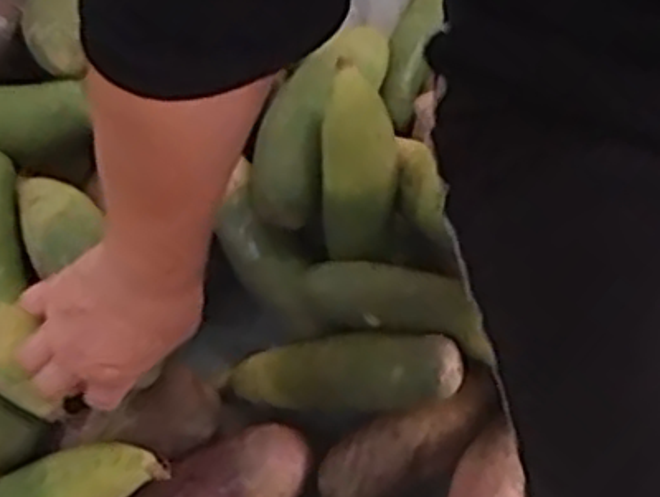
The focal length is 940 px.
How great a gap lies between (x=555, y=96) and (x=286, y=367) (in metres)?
0.329

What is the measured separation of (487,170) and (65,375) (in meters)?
0.314

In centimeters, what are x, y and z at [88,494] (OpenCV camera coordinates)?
(-15.2, 15.8, 61.5)

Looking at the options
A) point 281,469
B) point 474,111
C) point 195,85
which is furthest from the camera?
point 281,469

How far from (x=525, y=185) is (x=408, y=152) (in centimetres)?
30.8

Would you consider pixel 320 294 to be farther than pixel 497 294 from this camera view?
Yes

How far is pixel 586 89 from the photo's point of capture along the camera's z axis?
1.221ft

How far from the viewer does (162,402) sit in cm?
66.4

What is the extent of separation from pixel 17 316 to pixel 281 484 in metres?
0.210

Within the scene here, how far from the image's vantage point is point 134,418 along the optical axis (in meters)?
0.658

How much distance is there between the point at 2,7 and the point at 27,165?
0.452 feet

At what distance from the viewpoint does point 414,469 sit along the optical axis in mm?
617

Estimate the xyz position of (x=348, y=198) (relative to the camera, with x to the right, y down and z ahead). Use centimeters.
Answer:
(1.5, -3.4, 67.3)

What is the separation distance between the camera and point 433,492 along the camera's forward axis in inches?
24.69

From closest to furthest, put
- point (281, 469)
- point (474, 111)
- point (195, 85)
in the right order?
1. point (195, 85)
2. point (474, 111)
3. point (281, 469)

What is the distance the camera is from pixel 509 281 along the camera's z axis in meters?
0.383

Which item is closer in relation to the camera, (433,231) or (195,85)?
(195,85)

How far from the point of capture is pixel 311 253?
741 millimetres

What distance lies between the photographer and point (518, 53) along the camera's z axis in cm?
40.2

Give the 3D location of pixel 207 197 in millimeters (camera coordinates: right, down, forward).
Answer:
(-57, -23, 465)

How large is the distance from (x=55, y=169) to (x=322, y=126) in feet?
0.786

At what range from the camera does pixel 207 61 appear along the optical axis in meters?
0.358
